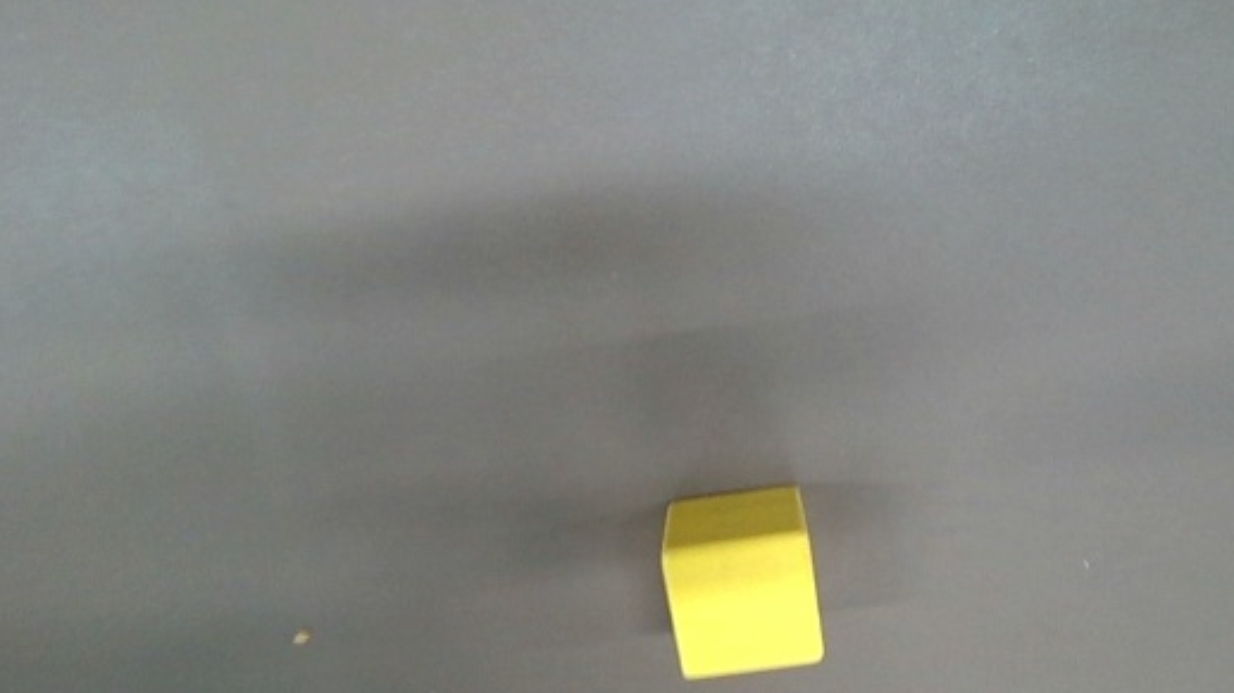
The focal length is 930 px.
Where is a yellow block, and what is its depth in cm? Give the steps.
Position in the image: (742, 579)
Edges: (727, 495), (753, 671)
Span in pixels = √((753 - 727)² + (671 - 495)²) = 178 px
True span ≈ 6.4 cm
Depth = focal length × true span / span in pixels = 930 × 6.4 / 178 = 33.4 cm
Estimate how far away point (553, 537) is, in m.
0.357
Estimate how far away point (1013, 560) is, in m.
0.359
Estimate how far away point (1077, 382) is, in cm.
33.7
